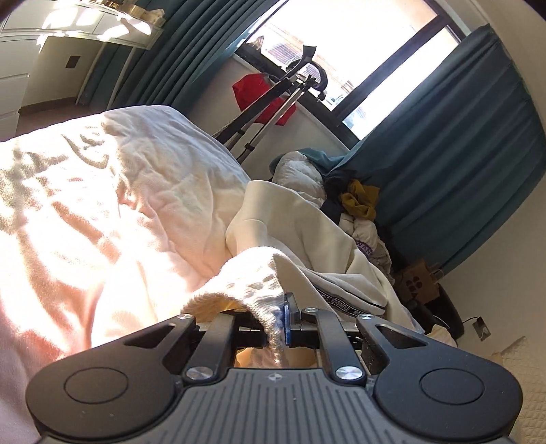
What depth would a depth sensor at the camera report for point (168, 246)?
About 0.30 m
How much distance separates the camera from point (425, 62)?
About 1.25 m
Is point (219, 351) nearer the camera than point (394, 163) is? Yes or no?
Yes
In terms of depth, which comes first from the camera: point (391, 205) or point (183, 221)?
Point (183, 221)
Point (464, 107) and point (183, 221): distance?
About 1.87 m
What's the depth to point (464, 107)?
About 1.20 m
